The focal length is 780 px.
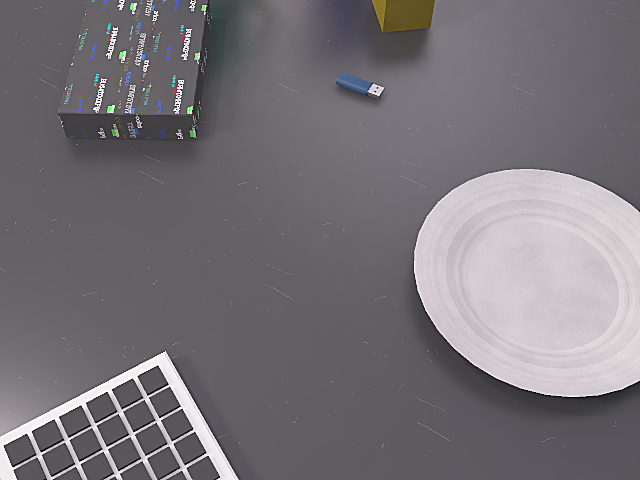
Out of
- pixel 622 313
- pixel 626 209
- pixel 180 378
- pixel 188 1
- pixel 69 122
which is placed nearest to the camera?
pixel 180 378

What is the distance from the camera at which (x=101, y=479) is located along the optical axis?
1.642 ft

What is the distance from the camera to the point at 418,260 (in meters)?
0.597

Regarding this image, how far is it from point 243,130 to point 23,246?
0.211 m

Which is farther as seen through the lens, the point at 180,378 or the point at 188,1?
the point at 188,1

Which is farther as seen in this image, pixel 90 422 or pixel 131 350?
pixel 131 350

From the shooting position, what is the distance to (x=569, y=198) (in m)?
0.643

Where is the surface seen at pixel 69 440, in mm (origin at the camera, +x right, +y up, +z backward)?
(-165, -132, -514)

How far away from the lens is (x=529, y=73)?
74.7 centimetres

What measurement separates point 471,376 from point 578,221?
168mm

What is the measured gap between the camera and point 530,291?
60.2cm

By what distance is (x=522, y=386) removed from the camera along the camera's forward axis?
53.9 cm

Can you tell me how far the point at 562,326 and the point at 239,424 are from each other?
0.249 metres

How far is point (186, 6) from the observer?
747mm

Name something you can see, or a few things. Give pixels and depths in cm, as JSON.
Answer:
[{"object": "plug", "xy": [359, 85], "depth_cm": 72.1}]

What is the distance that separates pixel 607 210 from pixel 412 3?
0.907ft

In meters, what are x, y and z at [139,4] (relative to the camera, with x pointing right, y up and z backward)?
(-0.173, 0.225, -0.747)

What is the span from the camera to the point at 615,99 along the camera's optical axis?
2.391 ft
